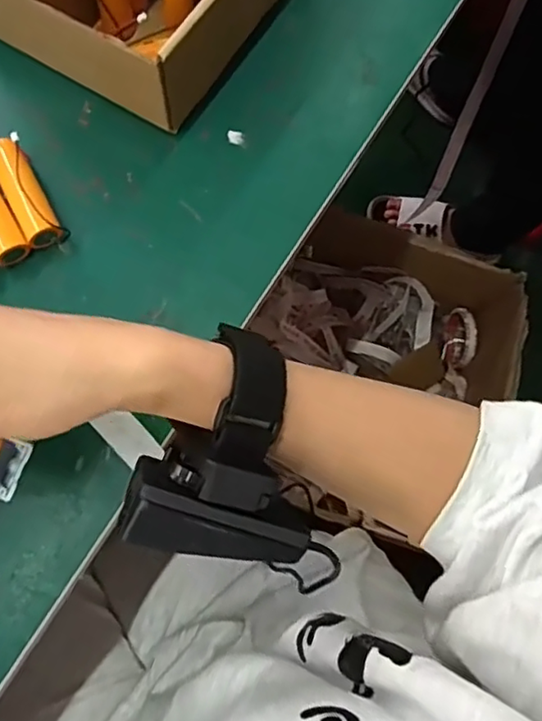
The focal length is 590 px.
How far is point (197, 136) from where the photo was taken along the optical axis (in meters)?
0.37

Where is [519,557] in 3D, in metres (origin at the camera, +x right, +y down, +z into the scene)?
(0.093, 0.073, 0.250)

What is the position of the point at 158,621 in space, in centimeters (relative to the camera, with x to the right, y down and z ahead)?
(-9.2, 20.4, 48.8)

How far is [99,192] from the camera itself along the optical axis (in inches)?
14.09

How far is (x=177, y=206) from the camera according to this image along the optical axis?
0.36m

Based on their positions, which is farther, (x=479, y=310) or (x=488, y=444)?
(x=479, y=310)

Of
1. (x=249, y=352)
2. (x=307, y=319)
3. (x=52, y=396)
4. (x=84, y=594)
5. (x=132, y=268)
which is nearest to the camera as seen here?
(x=52, y=396)

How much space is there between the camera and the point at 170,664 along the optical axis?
1.443 ft

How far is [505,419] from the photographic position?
274 millimetres

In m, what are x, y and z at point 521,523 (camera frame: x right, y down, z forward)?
(0.094, 0.061, 0.248)

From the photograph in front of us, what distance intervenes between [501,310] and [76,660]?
650 mm

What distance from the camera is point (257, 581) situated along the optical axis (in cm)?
48.7

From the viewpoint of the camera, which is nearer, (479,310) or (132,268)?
(132,268)

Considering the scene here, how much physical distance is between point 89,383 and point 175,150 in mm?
212

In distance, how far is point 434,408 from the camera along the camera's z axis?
270mm

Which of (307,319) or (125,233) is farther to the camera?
(307,319)

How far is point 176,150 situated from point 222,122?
0.04 metres

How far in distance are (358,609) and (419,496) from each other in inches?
8.51

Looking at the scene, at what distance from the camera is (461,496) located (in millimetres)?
263

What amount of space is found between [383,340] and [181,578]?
0.51 m

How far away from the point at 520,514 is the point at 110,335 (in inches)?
6.74

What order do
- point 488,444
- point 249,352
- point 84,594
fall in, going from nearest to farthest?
1. point 249,352
2. point 488,444
3. point 84,594

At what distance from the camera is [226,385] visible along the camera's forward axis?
23.1 cm
